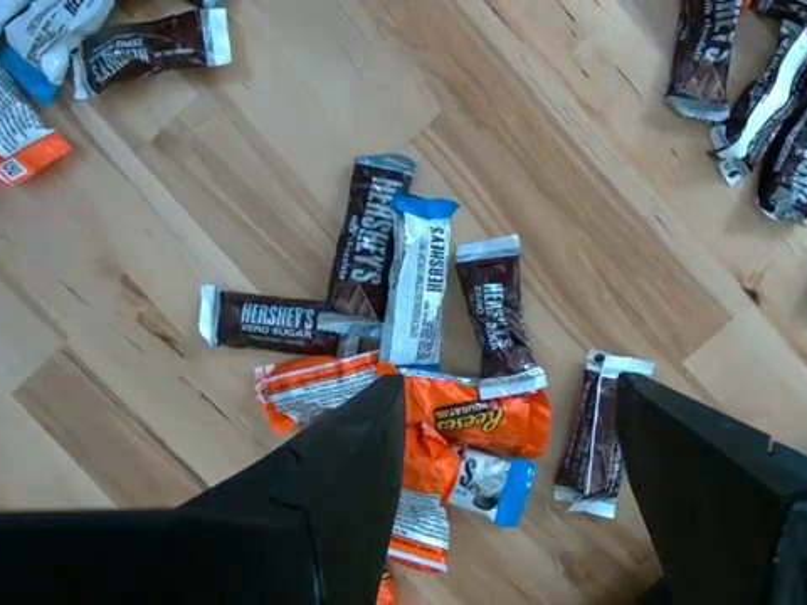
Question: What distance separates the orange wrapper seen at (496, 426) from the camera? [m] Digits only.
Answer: 0.258

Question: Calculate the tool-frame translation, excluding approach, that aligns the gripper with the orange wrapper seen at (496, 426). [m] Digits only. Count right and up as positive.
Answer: [0.003, -0.088]

